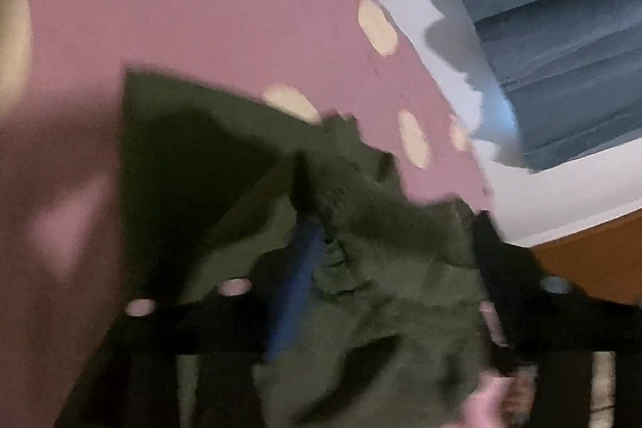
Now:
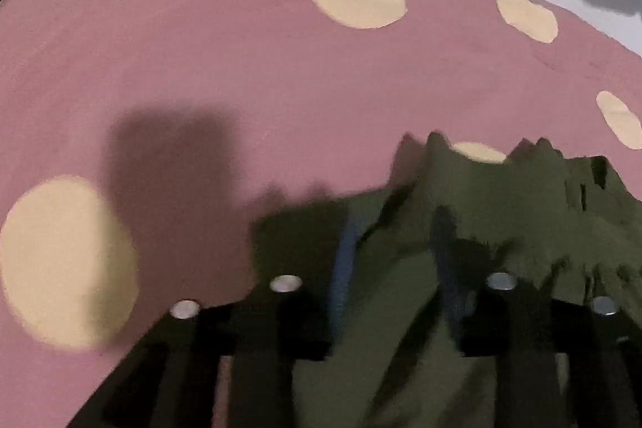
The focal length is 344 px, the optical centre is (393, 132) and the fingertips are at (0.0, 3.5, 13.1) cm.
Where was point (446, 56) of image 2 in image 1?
[307, 20]
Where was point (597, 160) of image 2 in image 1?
[386, 156]
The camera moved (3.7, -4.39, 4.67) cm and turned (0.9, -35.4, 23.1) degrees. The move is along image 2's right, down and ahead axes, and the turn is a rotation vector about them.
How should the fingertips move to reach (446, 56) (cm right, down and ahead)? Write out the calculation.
In image 1: (307, 20)
Lens distortion: too large to triangulate
Depth ≈ 31.1 cm
Right of the camera ≈ 5.0 cm
Down from the camera ≈ -7.1 cm
Offset = (right, down, depth) - fingertips = (5.0, -7.1, 31.1) - (0.0, 3.5, 13.1) = (5.0, -10.6, 18.0) cm
Between the fingers? no
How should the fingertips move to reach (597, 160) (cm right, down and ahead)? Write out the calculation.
In image 1: (386, 156)
Lens distortion: too large to triangulate
Depth ≈ 30.3 cm
Right of the camera ≈ 20.7 cm
Down from the camera ≈ 2.9 cm
Offset = (right, down, depth) - fingertips = (20.7, 2.9, 30.3) - (0.0, 3.5, 13.1) = (20.7, -0.6, 17.2) cm
Between the fingers? no
